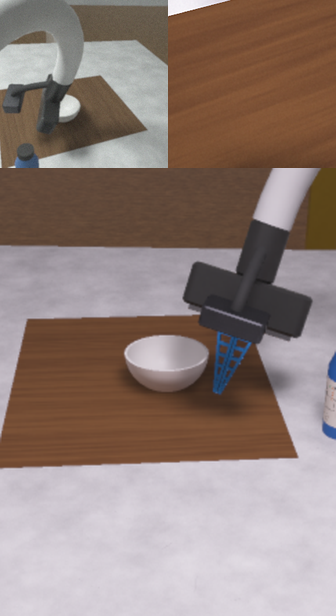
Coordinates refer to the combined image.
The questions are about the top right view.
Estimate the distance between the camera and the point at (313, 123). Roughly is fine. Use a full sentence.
Relative to the camera, the point at (313, 123) sits at a depth of 13 centimeters.
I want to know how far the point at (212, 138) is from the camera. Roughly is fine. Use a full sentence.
The image puts the point at (212, 138) at a depth of 12 centimeters.
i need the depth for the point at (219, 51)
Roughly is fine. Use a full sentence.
The distance from the camera to the point at (219, 51) is 13 centimeters.
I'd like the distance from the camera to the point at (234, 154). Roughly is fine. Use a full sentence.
The camera sees the point at (234, 154) at a depth of 12 centimeters.
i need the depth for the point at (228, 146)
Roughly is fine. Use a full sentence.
The distance between the lens and the point at (228, 146) is 12 centimeters.
